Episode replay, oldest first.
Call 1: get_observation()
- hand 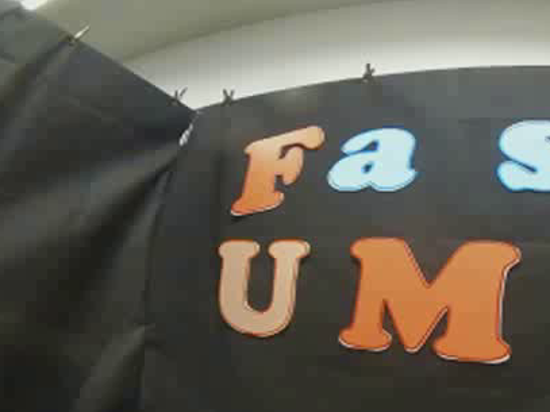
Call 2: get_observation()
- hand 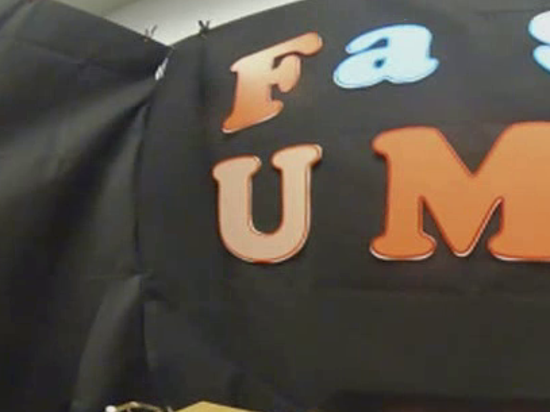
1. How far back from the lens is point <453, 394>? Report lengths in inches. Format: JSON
{"value_in": 26.9}
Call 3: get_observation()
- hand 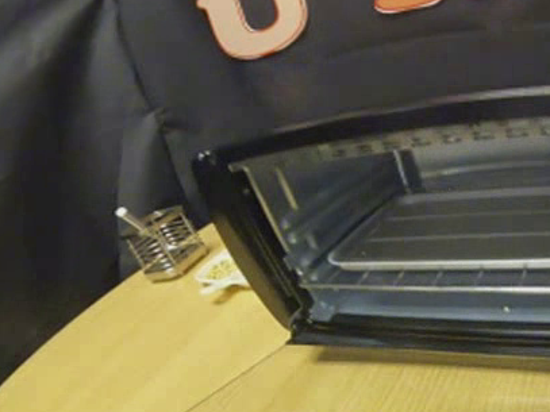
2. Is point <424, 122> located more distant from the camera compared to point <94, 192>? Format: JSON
{"value": false}
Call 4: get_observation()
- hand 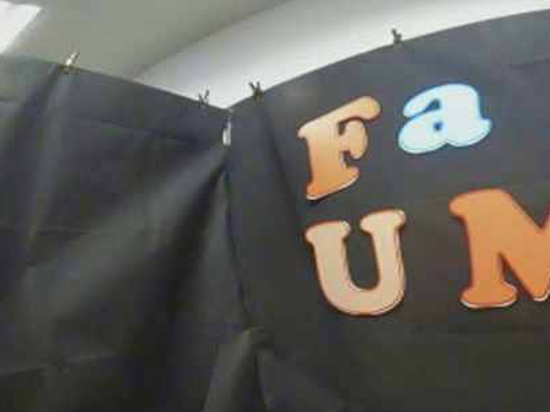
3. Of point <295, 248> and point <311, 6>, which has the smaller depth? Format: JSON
{"value": "point <295, 248>"}
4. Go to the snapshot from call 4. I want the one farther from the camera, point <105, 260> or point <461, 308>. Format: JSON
{"value": "point <105, 260>"}
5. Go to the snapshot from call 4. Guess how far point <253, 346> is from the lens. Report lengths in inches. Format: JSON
{"value_in": 49.5}
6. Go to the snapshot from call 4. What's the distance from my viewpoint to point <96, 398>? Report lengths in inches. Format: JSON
{"value_in": 36.6}
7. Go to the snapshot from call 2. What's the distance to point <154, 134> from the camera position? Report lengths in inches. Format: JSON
{"value_in": 48.5}
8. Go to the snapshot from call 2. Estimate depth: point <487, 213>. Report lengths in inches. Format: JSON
{"value_in": 26.9}
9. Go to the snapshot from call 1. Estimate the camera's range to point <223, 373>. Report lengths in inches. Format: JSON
{"value_in": 43.6}
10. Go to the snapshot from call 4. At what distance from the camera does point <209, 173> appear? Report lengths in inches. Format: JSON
{"value_in": 54.1}
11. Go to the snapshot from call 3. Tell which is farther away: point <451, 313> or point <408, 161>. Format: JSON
{"value": "point <408, 161>"}
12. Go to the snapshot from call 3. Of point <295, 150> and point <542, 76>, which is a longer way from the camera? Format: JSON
{"value": "point <542, 76>"}
